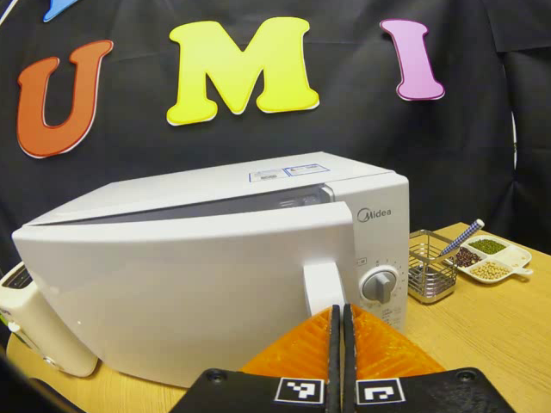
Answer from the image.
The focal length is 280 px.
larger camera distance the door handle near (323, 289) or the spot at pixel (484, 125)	The spot at pixel (484, 125)
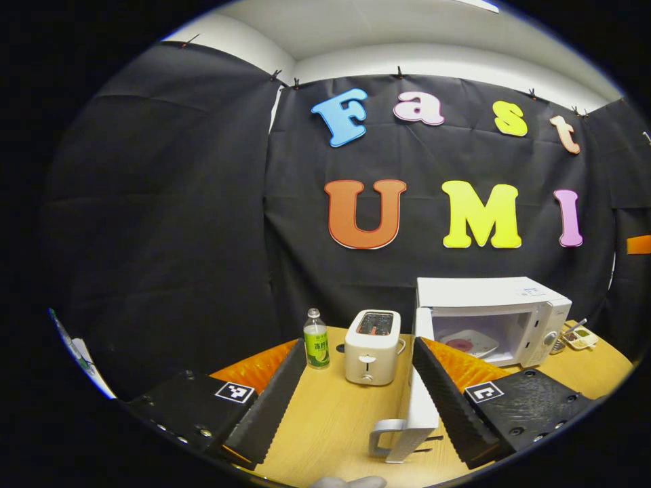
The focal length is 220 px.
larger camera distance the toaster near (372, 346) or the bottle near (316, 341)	The bottle
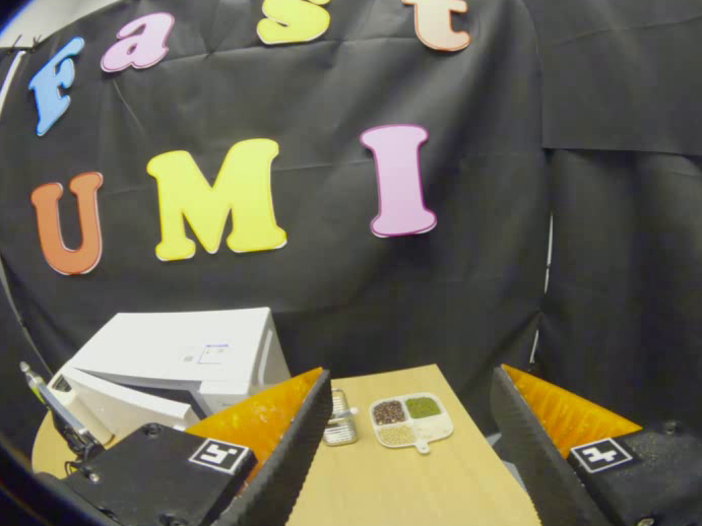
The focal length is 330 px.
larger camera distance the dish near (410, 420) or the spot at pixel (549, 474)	The dish near (410, 420)
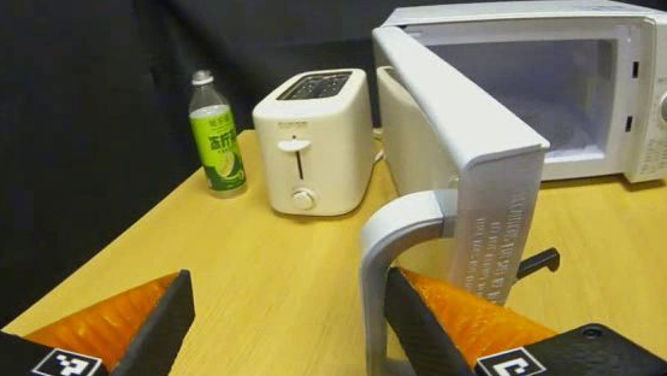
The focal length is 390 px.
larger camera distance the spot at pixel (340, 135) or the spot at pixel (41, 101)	The spot at pixel (41, 101)
